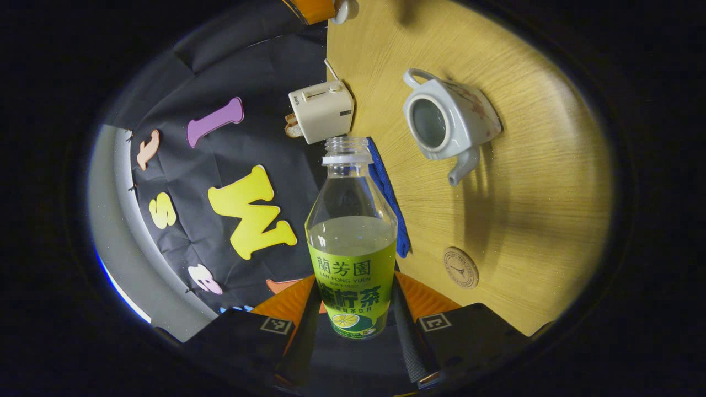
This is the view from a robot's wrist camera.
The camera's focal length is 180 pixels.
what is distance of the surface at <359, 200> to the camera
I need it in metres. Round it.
0.09
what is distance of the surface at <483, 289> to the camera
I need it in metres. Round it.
0.16
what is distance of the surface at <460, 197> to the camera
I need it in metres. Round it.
0.17
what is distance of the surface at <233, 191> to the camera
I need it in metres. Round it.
0.54
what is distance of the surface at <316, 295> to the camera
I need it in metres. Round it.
0.11
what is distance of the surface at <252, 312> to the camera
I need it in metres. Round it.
0.06
